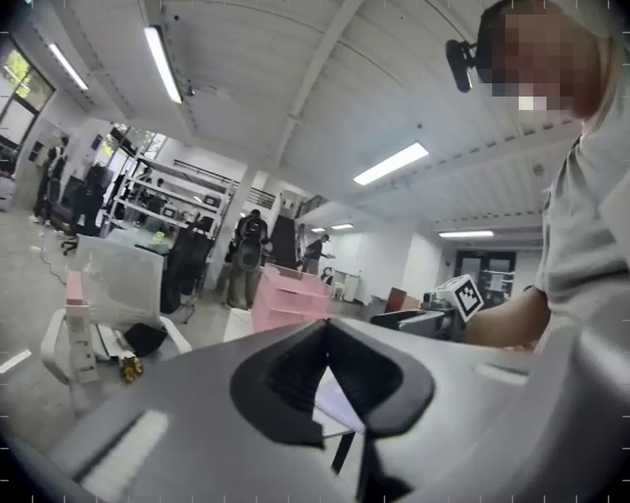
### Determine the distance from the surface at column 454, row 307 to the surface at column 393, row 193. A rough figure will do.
Approx. 3.1m

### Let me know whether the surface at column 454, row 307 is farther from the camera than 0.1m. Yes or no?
Yes

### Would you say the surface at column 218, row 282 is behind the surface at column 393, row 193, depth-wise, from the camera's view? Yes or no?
Yes

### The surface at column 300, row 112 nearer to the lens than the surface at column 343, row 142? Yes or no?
Yes

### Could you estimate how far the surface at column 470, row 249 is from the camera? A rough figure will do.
Approx. 3.9m

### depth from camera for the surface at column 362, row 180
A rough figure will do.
Approx. 2.3m

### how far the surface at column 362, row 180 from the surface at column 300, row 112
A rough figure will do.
Approx. 1.3m

